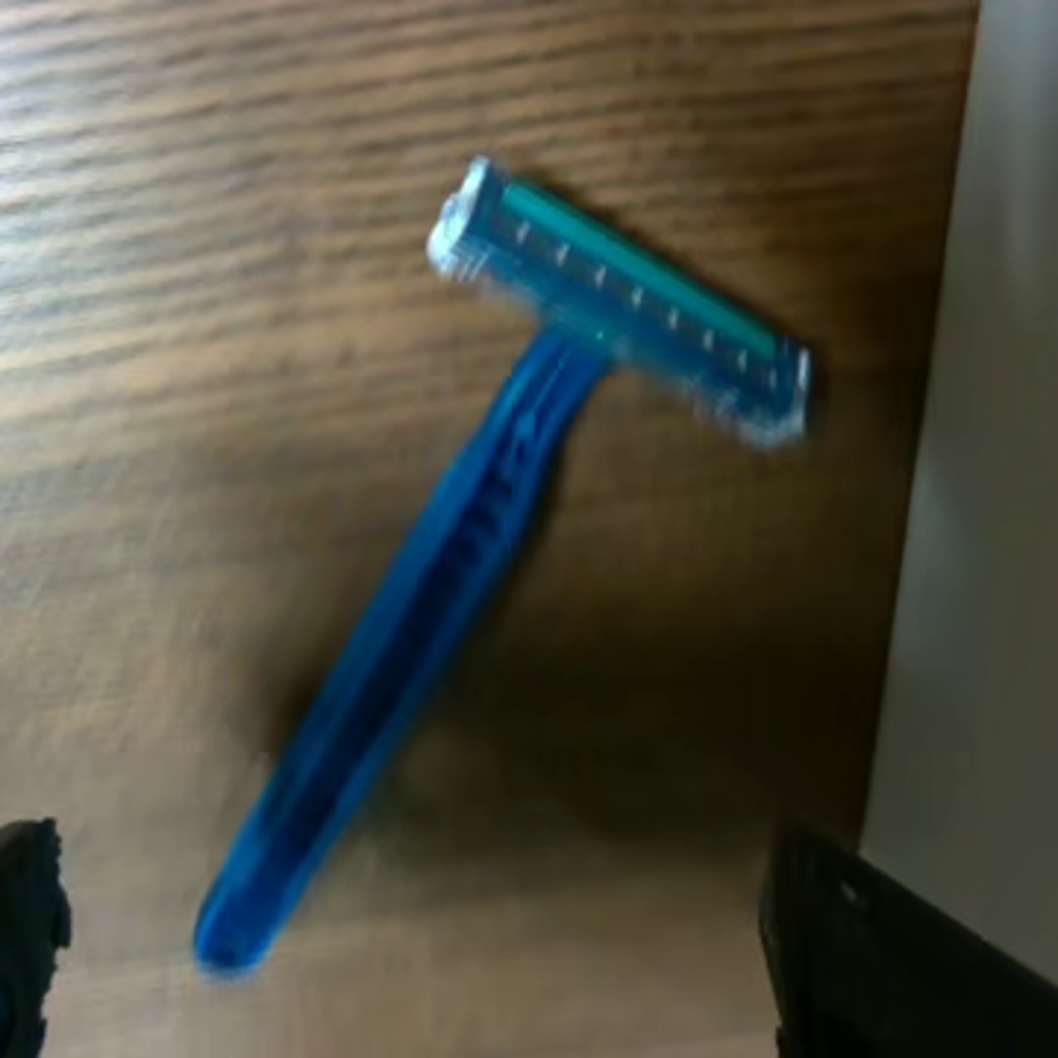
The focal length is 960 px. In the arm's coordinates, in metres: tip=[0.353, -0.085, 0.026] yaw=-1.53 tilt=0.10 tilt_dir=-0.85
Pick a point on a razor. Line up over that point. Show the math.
Razor: at (630, 312)
Spot straight below the gripper: (395, 689)
Gap right in the picture ≈ 0.027 m
Gap up in the picture ≈ 0.049 m
Picture right, in the arm's axes = (cos(yaw), sin(yaw)) = (cos(-1.53), sin(-1.53)) = (0.041, -0.999)
Picture up, in the arm's axes = (-sin(yaw), cos(yaw)) = (0.999, 0.041)
Move = gap right × picture right + gap up × picture up = 0.027 × (0.041, -0.999) + 0.049 × (0.999, 0.041) = (0.050, -0.025) m
New position = tip + move = (0.353, -0.085) + (0.050, -0.025) = (0.403, -0.110) m
Distance to move = √(0.050² + (-0.025)²) = 0.056 m
Lined up already (within 0.02 m)? 0.056 ≥ 0.02, so no
